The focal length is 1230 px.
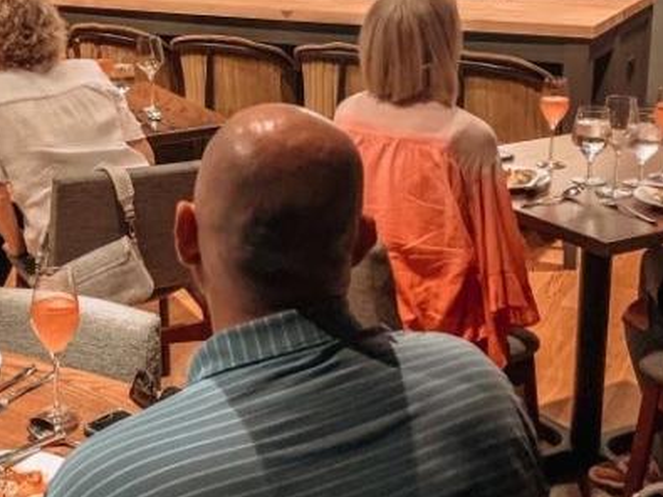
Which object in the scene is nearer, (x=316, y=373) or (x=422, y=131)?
(x=316, y=373)

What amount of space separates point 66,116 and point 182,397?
2218 mm

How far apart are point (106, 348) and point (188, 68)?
3.07m

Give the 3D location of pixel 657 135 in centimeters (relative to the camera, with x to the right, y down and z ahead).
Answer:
(86, -30, 329)

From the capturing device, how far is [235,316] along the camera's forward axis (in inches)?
47.8

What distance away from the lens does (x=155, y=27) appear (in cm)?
556

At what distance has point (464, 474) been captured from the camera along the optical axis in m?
1.19

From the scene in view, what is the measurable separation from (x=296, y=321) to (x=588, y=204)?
2.06 meters

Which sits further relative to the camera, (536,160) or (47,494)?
(536,160)

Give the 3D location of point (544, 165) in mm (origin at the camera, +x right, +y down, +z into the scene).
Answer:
(590, -233, 3457)

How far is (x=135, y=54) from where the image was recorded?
430cm

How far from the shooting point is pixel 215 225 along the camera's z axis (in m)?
1.21

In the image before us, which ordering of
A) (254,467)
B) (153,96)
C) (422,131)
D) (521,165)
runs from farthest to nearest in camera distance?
1. (153,96)
2. (521,165)
3. (422,131)
4. (254,467)

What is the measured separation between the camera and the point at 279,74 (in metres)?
4.89

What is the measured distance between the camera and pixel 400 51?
2.82 meters

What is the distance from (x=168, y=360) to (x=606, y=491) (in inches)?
56.6

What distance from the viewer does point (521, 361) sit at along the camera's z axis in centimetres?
312

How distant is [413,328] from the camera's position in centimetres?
291

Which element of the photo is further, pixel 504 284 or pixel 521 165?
pixel 521 165

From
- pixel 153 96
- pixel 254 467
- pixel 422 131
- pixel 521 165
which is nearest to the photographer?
pixel 254 467

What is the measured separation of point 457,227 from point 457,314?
8.3 inches

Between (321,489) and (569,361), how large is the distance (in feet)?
10.2

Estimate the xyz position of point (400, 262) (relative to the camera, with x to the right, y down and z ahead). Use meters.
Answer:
(0.16, 0.03, 2.90)
